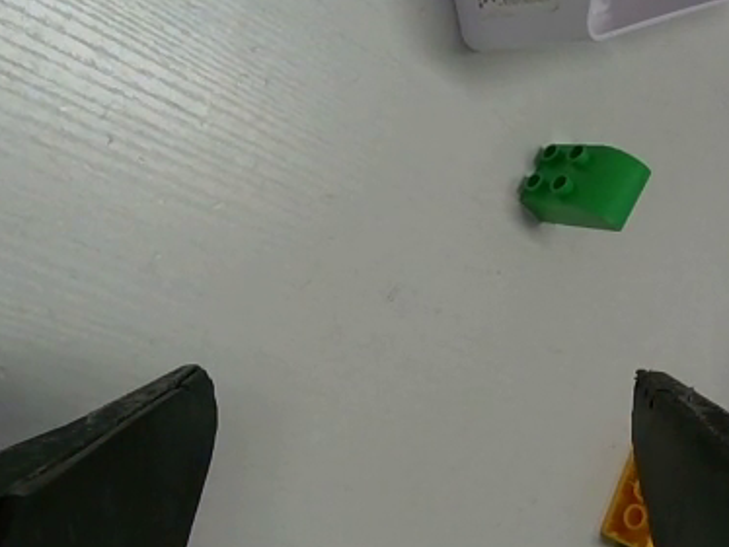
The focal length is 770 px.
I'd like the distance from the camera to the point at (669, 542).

4.6 inches

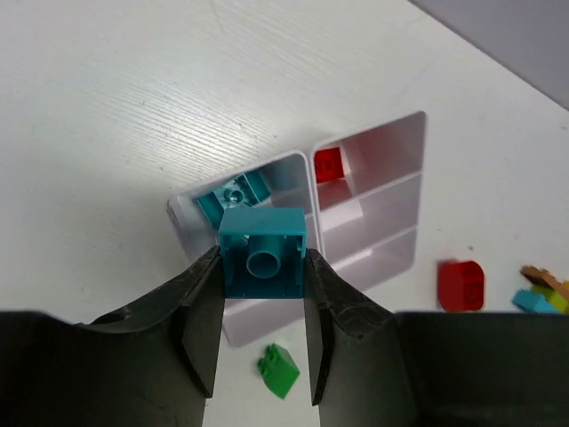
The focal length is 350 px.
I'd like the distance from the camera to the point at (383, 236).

12.0 inches

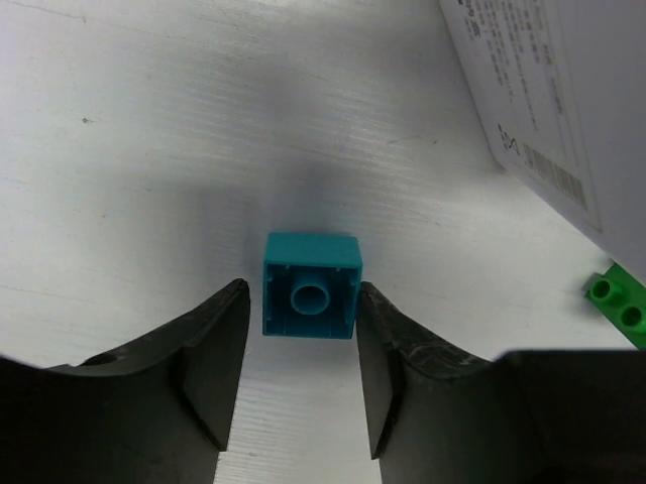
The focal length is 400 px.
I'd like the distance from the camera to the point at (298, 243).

5.4 inches

